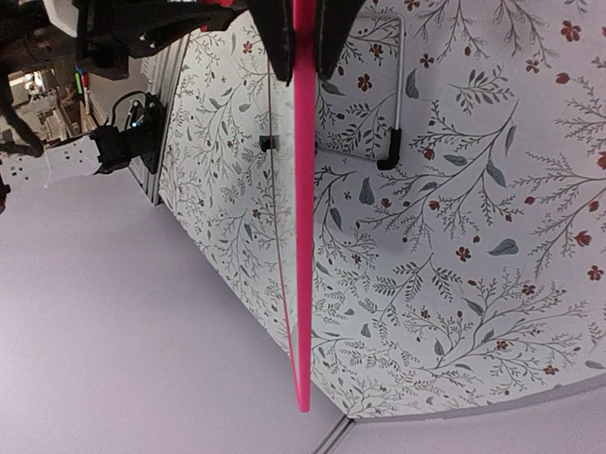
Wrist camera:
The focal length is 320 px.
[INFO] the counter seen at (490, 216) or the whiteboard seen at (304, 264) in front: The whiteboard
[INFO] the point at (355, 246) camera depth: 403 mm
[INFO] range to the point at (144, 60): 509 mm
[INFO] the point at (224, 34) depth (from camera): 366 mm
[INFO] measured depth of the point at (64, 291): 565 mm
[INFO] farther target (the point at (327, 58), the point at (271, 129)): The point at (271, 129)
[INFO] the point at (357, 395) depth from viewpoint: 582 mm
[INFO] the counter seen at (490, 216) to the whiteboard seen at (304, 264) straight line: 233 mm
